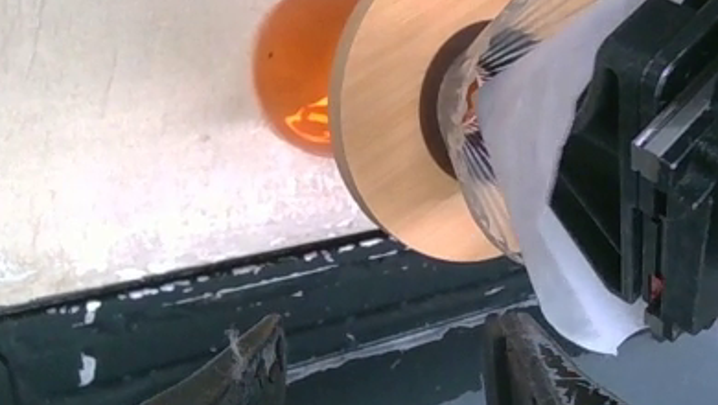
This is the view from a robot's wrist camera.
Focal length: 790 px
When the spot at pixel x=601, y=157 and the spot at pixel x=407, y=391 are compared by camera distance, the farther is the spot at pixel x=407, y=391.
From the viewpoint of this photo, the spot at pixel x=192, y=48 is thirty-eight centimetres away.
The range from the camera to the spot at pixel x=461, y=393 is forty-eight centimetres.
